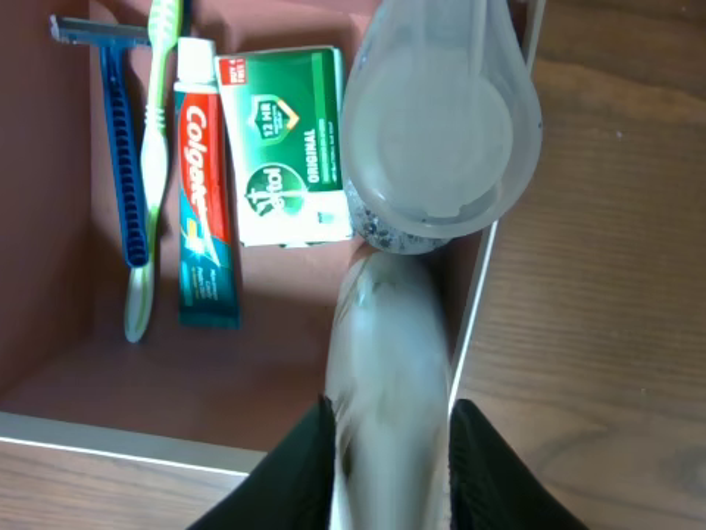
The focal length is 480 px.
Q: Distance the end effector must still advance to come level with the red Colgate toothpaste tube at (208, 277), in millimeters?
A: 152 mm
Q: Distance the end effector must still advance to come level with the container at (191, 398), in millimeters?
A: 109 mm
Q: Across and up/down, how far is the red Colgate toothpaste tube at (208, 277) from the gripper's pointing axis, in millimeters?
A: 97 mm left, 40 mm down
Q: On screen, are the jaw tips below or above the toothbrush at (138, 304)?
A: below
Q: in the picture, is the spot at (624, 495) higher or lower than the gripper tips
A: lower
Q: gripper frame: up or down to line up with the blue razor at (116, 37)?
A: up
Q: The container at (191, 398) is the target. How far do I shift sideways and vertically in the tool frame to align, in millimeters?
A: 97 mm left, 84 mm down
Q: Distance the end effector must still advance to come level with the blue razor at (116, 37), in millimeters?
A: 160 mm
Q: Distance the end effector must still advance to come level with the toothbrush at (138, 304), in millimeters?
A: 150 mm
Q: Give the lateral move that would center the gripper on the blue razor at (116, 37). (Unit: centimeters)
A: 12.3 cm left
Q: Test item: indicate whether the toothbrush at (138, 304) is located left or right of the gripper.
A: left
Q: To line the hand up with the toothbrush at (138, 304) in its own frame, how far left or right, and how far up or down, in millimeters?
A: 137 mm left, 55 mm down
